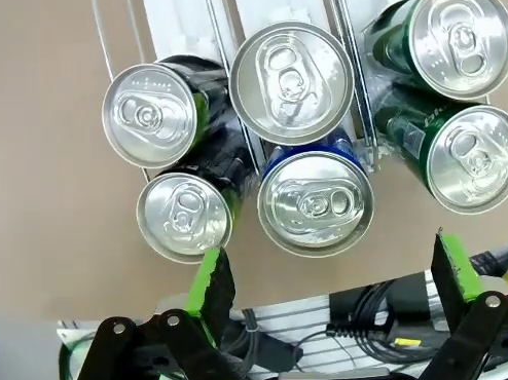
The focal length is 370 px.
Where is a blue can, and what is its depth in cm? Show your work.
Location: (316, 196)
Edges: (258, 213), (369, 182)
Apparent span = sqrt((369 - 258)^2 + (213 - 182)^2) = 115 px
Actual span ≈ 5.0 cm
Distance = focal length * actual span / apparent span = 370 * 5.0 / 115 = 16.1 cm
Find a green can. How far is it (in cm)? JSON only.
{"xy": [464, 148], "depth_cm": 15.4}
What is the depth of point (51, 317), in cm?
35.7
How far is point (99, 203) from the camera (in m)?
0.32
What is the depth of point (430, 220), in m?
0.32
